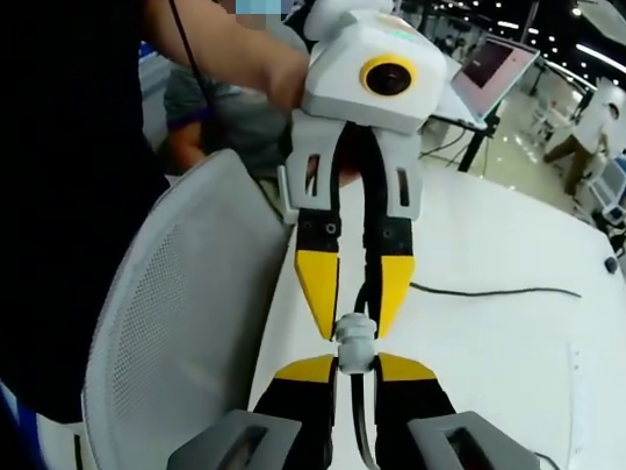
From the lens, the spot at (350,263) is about 36.7 cm away.
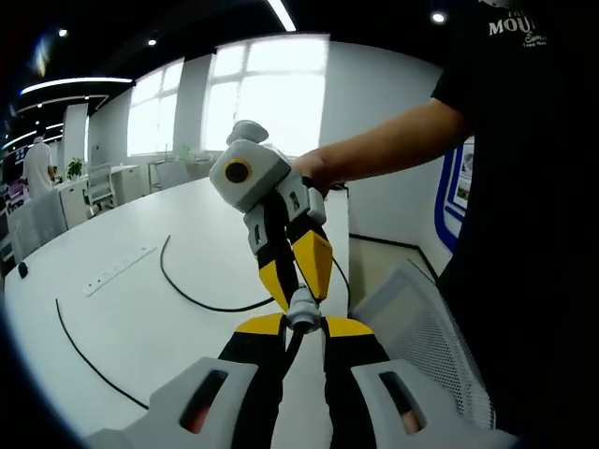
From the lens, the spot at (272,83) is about 207.9 cm away.
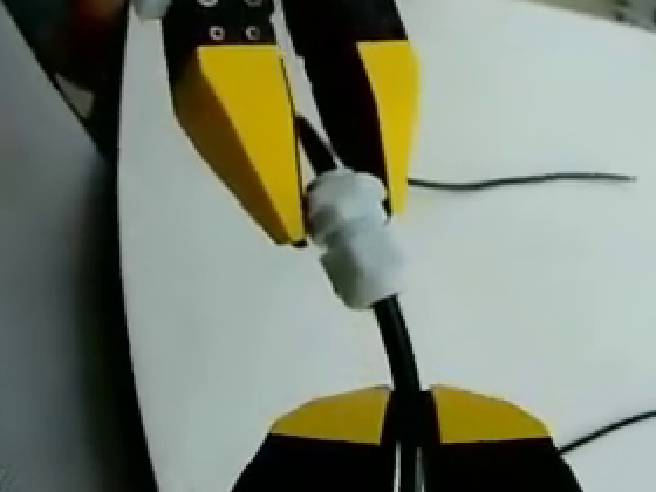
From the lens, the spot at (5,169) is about 24.7 cm away.
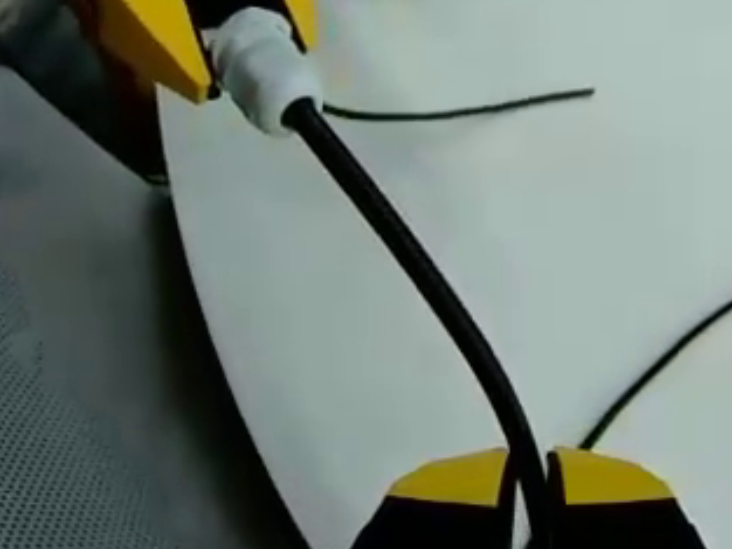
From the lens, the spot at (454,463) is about 9.8 cm away.
